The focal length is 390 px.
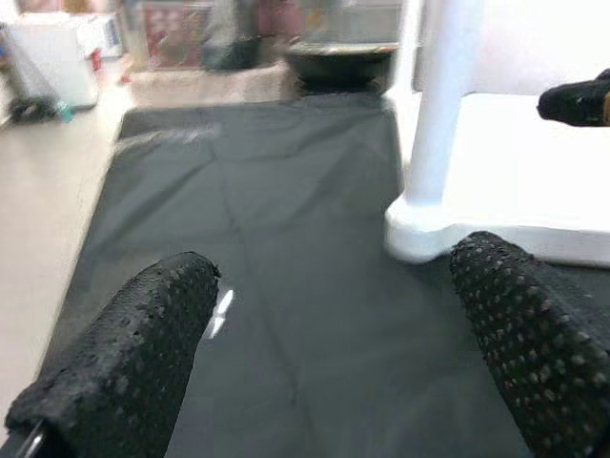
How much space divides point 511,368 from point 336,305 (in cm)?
20.6

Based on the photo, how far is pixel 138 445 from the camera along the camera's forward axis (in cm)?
6.3

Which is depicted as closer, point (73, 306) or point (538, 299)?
point (538, 299)

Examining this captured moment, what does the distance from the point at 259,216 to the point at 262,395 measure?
204 millimetres

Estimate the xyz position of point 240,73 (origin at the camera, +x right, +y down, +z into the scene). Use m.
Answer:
(-0.216, -0.490, 1.235)

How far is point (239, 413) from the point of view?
20.4 cm

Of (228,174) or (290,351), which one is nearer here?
(290,351)

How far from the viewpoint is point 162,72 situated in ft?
3.760

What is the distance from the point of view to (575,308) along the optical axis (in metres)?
0.066

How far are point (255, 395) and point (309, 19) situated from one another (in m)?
1.077

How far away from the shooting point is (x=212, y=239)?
351 mm

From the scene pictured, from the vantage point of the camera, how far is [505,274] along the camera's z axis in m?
0.079

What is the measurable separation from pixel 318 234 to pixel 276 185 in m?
0.116

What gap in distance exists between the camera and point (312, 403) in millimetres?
210

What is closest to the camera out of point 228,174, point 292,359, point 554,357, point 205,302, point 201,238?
point 554,357

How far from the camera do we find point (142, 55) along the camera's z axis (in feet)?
3.743

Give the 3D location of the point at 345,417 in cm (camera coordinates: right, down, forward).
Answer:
(1.9, 9.9, 20.3)

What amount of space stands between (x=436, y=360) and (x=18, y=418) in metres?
0.226

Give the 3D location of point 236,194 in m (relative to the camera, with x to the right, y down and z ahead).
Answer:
(-0.079, -0.038, 0.430)

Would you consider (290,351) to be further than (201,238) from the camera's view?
No

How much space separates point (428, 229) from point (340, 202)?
121 millimetres

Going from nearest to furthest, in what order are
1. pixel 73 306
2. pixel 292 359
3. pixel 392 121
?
pixel 292 359
pixel 73 306
pixel 392 121

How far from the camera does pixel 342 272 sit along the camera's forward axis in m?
0.311
